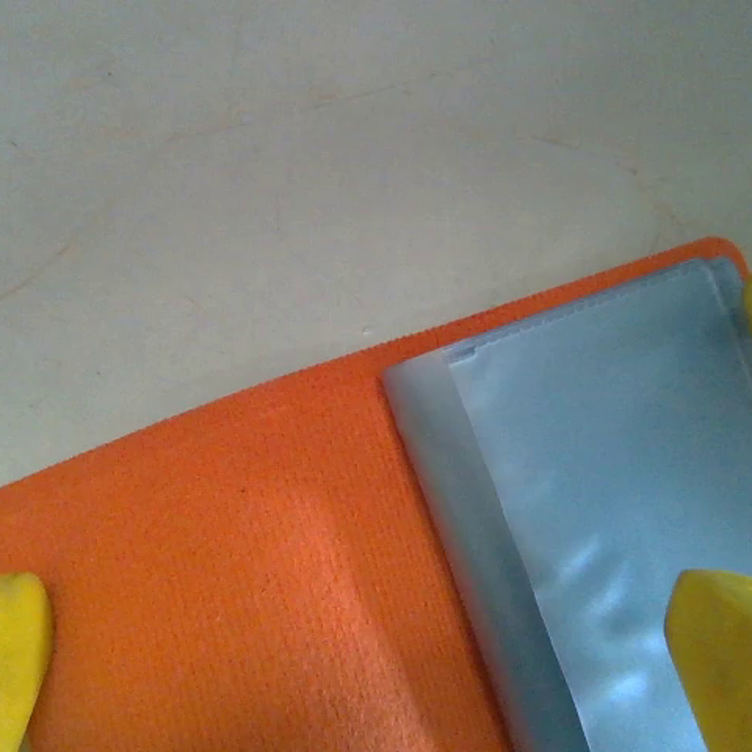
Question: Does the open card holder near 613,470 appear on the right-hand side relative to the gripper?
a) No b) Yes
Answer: b

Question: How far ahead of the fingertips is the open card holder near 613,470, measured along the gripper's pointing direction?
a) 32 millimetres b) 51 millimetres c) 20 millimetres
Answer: c

